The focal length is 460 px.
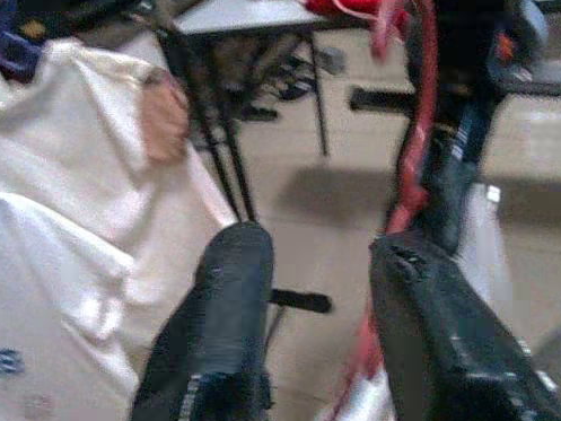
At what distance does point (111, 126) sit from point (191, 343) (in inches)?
24.46

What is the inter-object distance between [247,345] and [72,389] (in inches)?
25.52

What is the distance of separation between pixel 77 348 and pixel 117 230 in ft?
0.627

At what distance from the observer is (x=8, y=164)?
0.606 metres

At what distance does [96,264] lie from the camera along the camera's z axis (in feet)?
1.709

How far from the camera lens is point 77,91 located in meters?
0.597

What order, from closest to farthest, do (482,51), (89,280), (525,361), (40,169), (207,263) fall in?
(525,361)
(207,263)
(482,51)
(89,280)
(40,169)

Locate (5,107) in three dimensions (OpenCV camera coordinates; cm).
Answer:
(-33.7, -12.6, 56.4)

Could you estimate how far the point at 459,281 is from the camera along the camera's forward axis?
0.243 feet

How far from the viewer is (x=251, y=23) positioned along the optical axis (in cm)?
84.4

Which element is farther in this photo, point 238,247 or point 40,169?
point 40,169

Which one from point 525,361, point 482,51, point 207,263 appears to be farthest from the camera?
point 482,51

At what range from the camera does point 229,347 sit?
0.064 m

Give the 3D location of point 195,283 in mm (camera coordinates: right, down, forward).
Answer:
(-14, 12, 78)

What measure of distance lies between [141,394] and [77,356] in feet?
1.937

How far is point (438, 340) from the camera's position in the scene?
0.208 feet

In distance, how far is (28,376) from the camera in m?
0.574

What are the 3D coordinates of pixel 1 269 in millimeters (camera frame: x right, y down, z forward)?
(-291, 61, 481)

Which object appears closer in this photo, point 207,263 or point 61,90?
point 207,263

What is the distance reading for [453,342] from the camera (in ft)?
0.204

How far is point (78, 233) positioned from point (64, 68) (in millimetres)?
222

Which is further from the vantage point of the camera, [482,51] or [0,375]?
[0,375]

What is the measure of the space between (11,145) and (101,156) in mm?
110
